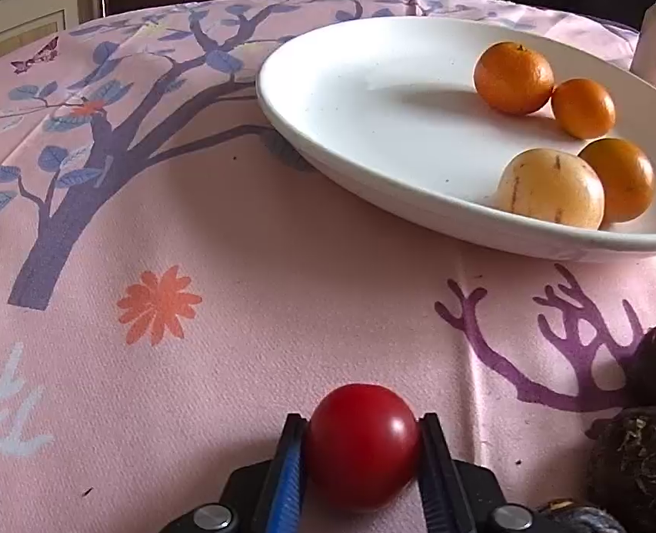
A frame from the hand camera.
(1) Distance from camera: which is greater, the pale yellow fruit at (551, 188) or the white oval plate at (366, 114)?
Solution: The white oval plate
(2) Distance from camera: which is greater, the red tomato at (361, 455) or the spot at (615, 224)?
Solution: The spot at (615, 224)
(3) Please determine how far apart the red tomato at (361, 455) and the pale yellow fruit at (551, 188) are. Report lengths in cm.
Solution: 10.7 cm
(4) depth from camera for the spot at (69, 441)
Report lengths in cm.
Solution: 12.3 cm
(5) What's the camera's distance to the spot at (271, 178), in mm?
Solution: 209 mm
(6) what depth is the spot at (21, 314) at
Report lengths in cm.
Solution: 15.7 cm
